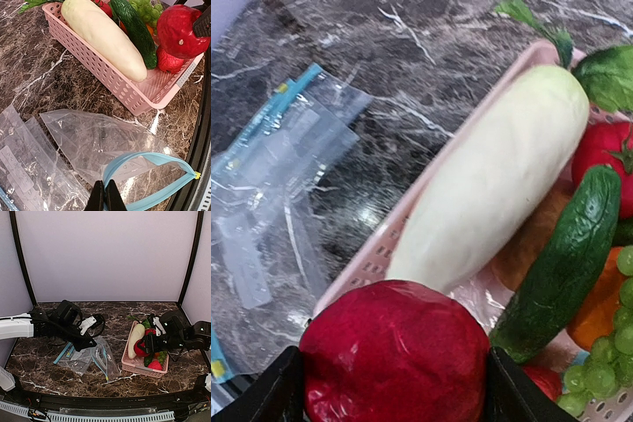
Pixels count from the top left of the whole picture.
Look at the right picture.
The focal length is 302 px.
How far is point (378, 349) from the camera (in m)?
0.078
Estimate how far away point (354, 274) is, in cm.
20.7
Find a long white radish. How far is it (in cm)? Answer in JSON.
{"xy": [498, 175], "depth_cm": 16.2}
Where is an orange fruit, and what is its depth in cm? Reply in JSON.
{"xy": [595, 308], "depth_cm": 16.2}
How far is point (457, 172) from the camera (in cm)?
17.3
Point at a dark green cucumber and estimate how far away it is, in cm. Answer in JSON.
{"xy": [564, 264], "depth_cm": 14.5}
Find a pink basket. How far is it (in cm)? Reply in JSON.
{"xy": [371, 255], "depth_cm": 20.7}
